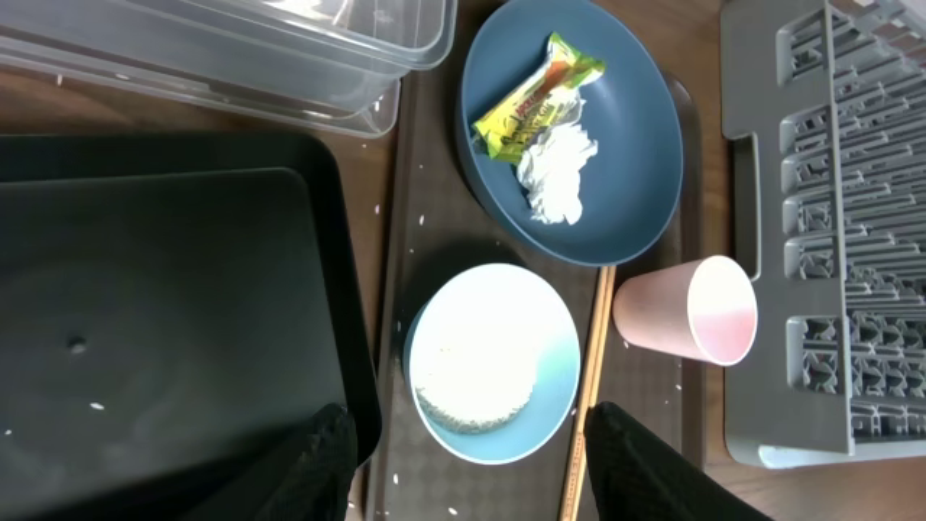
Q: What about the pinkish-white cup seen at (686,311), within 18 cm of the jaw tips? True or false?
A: false
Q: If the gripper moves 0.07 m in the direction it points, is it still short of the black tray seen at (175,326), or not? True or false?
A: true
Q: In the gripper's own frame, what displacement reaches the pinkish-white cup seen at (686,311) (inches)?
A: right 5.9 in / down 3.9 in / forward 7.8 in
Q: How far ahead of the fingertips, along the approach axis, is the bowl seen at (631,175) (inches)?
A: ~12.4 in
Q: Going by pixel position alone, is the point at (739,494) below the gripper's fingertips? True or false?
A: true
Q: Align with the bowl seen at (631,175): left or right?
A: right
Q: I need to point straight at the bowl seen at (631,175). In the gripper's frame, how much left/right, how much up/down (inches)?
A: right 5.5 in / down 1.4 in
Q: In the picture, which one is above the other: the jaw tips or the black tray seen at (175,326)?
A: the black tray seen at (175,326)
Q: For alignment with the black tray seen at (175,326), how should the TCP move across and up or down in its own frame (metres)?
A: left 0.156 m / down 0.070 m
